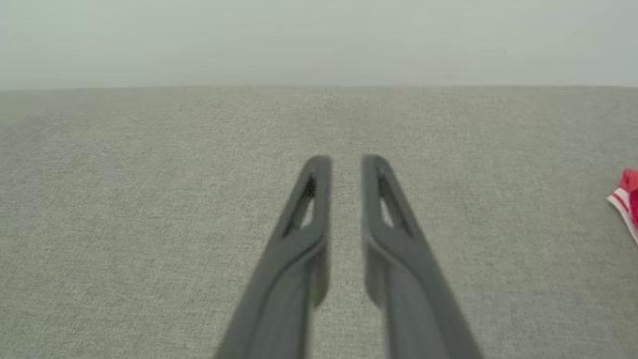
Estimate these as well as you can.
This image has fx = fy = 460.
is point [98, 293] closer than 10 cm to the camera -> nope
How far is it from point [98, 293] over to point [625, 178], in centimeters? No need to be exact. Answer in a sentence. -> In the real scene, point [98, 293] and point [625, 178] are separated by 37 cm, point to point.
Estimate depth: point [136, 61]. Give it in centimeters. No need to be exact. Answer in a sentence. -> Point [136, 61] appears at a camera distance of 73 cm.
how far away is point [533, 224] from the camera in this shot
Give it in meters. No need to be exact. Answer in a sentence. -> From where the picture was taken, point [533, 224] is about 0.31 m away.
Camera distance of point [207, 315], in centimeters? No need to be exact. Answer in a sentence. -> The distance between the lens and point [207, 315] is 27 cm.
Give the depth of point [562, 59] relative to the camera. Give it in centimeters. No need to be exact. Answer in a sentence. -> Point [562, 59] is at a depth of 63 cm.
